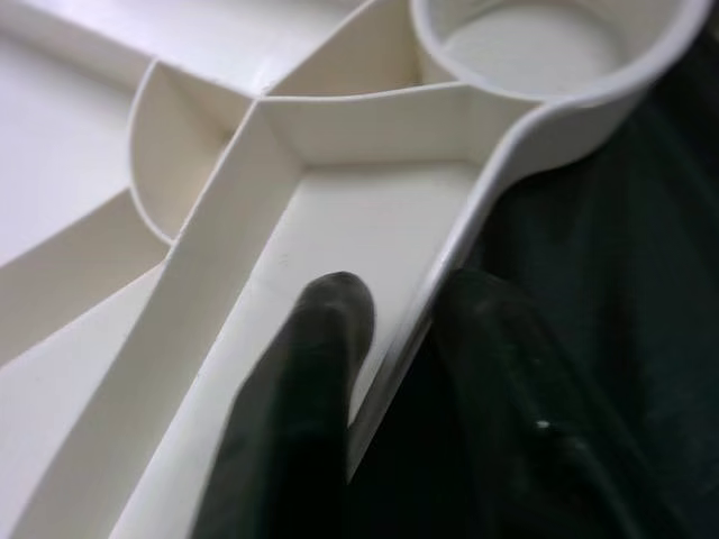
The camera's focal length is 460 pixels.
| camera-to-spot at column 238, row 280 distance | 13.8 cm |
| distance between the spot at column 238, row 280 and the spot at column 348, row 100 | 6.2 cm |
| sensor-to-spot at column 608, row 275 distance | 11.0 cm |
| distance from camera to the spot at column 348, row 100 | 11.7 cm |
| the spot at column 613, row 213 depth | 11.2 cm |
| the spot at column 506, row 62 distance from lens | 12.9 cm |
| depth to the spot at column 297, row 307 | 8.6 cm |
